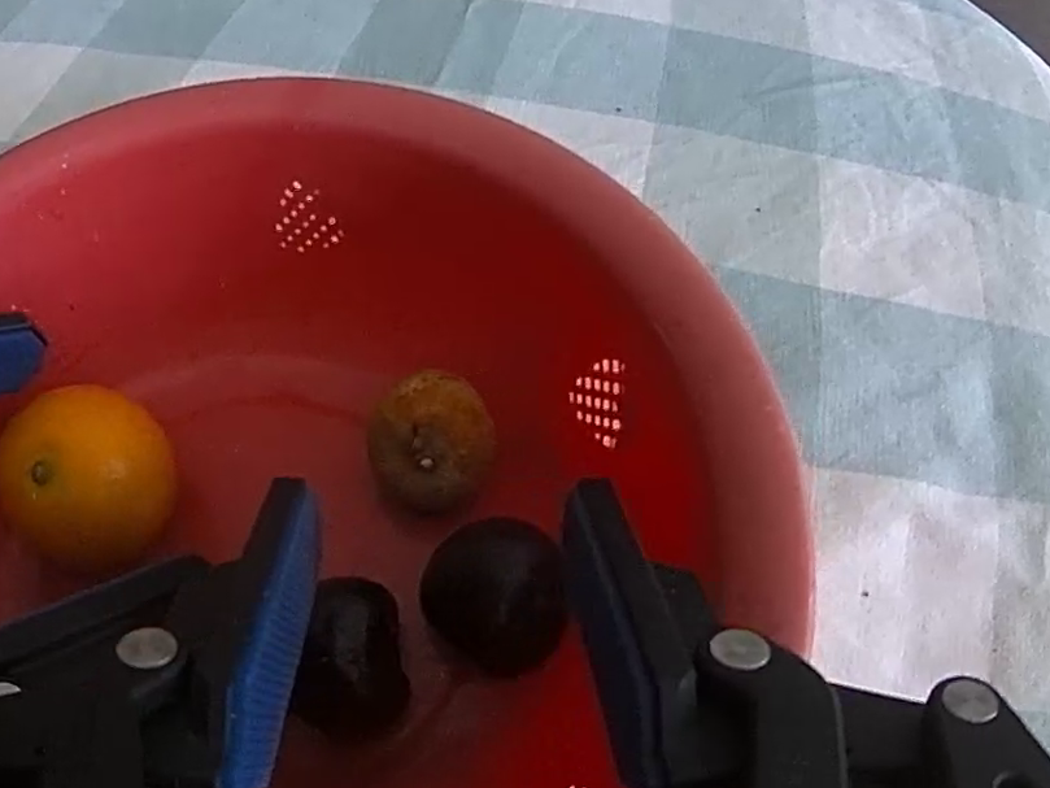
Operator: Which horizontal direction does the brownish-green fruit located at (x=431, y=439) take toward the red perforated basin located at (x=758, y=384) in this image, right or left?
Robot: Right.
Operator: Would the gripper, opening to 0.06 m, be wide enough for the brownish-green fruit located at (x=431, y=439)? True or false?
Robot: True.
